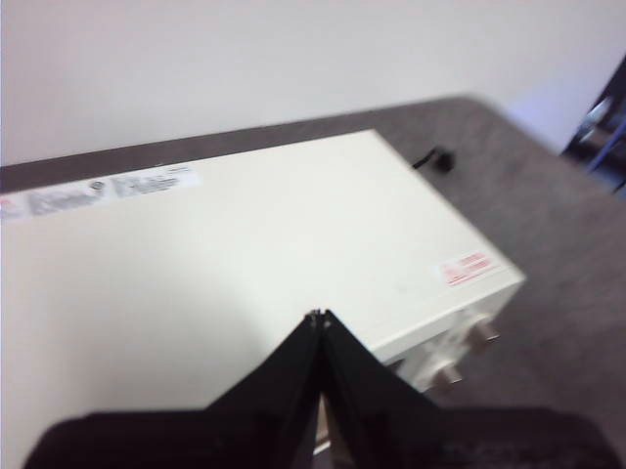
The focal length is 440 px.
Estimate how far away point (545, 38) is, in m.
1.029
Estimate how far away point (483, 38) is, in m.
0.913
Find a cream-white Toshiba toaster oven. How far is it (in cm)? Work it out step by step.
Pixel: (245, 245)
Opposite edges: (7, 331), (492, 245)
Span in pixels = sqrt((492 - 7)**2 + (331 - 245)**2) = 493 px
Physical span ~ 33.0 cm
Distance = focal length * physical span / span in pixels = 440 * 33.0 / 493 = 29.5 cm
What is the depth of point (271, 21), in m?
0.645
